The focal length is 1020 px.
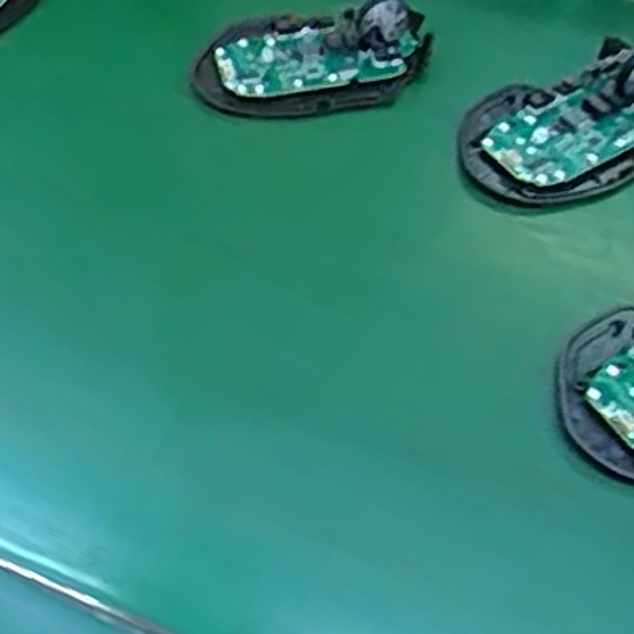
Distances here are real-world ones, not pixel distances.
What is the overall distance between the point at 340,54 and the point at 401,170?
0.246 ft

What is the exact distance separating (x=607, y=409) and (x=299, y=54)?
0.752 feet

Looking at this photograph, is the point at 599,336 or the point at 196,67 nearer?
the point at 599,336

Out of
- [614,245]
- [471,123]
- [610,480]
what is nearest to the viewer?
[610,480]

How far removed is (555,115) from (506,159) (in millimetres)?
36

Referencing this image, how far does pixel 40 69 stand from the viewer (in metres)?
0.51

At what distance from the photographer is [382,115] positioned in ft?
1.61

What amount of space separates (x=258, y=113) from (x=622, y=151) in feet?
0.55

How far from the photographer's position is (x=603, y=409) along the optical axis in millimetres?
384

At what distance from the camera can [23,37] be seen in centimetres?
52.6

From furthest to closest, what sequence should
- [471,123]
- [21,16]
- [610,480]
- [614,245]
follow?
[21,16], [471,123], [614,245], [610,480]

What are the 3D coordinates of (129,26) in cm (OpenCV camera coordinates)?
(-10.0, -15.5, 53.3)

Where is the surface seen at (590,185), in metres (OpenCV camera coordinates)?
(0.120, -0.058, 0.457)

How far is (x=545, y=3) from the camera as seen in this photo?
21.11 inches

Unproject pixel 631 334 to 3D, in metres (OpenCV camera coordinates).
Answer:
(0.122, 0.006, 0.406)

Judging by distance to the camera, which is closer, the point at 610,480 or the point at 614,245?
the point at 610,480

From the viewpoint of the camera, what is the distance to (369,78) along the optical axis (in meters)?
0.50

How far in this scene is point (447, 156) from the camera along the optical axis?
470 millimetres

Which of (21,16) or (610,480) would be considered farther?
(21,16)

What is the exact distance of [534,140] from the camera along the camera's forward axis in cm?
46.4

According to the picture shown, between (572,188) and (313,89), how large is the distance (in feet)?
0.43

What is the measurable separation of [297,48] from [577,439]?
0.777ft

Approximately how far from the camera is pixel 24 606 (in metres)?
0.34
